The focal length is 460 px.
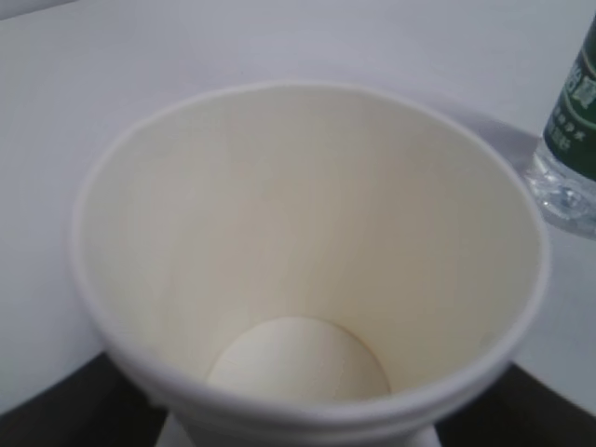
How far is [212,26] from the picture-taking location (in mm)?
336

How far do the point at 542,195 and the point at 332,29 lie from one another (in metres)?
0.205

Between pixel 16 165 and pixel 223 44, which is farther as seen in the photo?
pixel 223 44

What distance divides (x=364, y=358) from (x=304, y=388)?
0.070ft

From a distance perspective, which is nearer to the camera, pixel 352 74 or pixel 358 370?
pixel 358 370

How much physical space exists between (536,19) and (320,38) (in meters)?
0.181

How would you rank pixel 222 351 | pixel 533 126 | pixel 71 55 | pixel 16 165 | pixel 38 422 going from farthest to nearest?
pixel 71 55
pixel 533 126
pixel 16 165
pixel 222 351
pixel 38 422

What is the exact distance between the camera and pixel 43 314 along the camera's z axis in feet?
0.503

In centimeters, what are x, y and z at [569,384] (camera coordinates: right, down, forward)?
(8.2, 5.3, 14.0)

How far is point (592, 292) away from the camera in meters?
0.166

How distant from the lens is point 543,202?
7.93 inches

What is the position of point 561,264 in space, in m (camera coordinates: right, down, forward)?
(0.100, 0.021, 0.176)

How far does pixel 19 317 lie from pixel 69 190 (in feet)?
0.212

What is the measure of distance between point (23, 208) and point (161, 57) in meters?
0.146

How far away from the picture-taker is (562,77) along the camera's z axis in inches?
11.54

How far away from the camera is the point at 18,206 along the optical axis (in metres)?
0.191

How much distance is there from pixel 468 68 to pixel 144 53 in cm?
21.1

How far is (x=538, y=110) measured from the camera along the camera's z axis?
262 millimetres

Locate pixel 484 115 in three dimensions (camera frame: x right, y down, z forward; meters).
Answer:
(0.104, -0.051, 0.256)

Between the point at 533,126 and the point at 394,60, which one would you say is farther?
the point at 394,60

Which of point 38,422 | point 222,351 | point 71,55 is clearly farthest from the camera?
point 71,55

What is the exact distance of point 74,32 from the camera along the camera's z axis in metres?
0.321

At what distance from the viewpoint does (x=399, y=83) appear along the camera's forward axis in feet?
0.924
